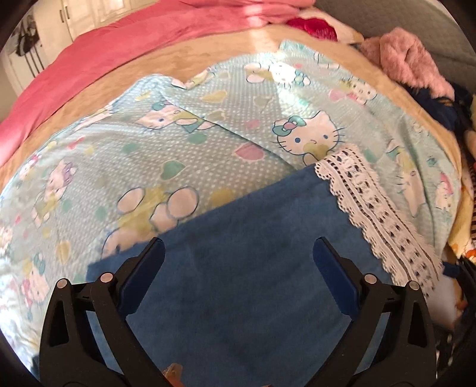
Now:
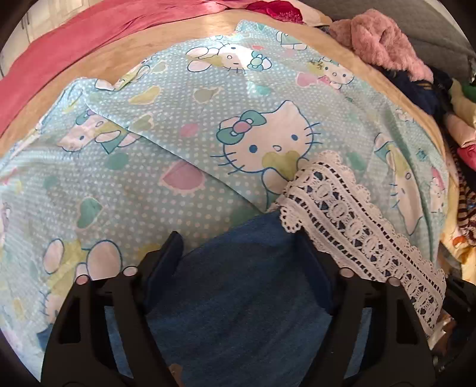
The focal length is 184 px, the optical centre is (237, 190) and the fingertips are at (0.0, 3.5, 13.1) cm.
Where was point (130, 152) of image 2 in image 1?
[207, 133]
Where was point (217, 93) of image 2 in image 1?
[271, 101]
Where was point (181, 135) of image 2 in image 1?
[247, 127]
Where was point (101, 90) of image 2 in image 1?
[175, 87]
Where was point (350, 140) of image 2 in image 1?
[366, 141]
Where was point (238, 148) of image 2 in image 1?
[287, 139]
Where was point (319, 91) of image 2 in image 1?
[346, 105]
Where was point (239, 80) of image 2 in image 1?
[286, 93]
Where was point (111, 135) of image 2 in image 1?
[189, 121]
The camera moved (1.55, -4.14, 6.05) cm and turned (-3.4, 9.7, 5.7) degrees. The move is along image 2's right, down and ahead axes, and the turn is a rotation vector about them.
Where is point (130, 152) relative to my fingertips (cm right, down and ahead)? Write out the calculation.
In image 1: (207, 133)
Lens distortion: too large to triangulate
Depth by eye ≈ 13.6 cm
Right of the camera ≈ -9.3 cm
Down from the camera ≈ -3.2 cm
Offset = (right, down, depth) - fingertips = (-9.3, -3.2, 13.6) - (0.0, 3.5, 13.1) = (-9.3, -6.7, 0.5) cm
Between the fingers? no
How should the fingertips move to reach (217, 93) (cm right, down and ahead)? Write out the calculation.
In image 1: (271, 101)
Lens distortion: too large to triangulate
Depth by eye ≈ 17.3 cm
Right of the camera ≈ -2.2 cm
Down from the camera ≈ -10.1 cm
Offset = (right, down, depth) - fingertips = (-2.2, -10.1, 17.3) - (0.0, 3.5, 13.1) = (-2.2, -13.6, 4.2) cm
Between the fingers? no
